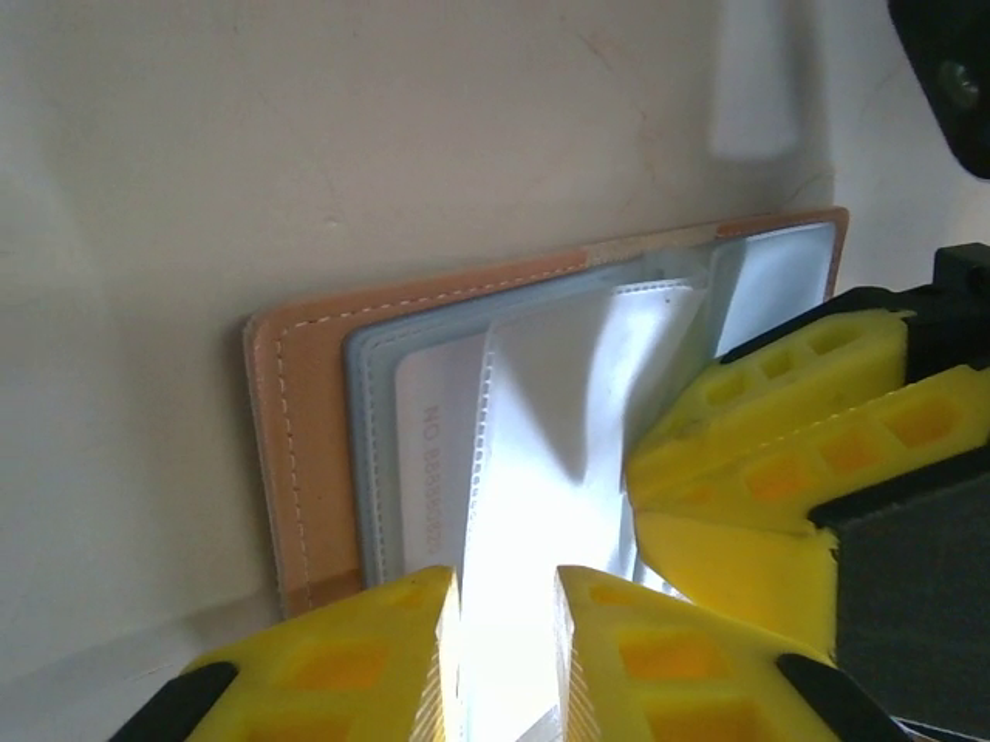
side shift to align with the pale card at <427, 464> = left by 1.2 centimeters
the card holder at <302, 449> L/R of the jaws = left
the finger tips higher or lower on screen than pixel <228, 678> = higher
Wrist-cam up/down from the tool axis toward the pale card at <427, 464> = up
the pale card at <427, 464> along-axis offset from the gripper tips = 0.9 centimeters
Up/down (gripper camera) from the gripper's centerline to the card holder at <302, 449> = up
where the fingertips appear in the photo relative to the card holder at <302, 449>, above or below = below
